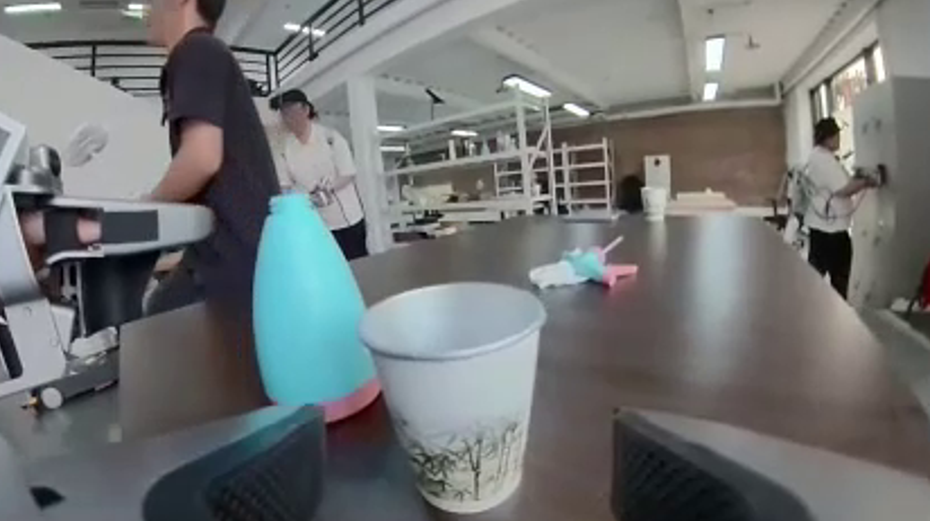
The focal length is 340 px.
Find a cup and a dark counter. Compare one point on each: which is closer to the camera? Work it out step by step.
Cup: pixel (454, 391), depth ≈ 11.1 cm
Dark counter: pixel (730, 319), depth ≈ 27.1 cm
Comparison: 11.1 < 27.1
Closer to the camera: cup
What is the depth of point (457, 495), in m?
0.125
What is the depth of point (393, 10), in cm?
297.9
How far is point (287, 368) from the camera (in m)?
0.187
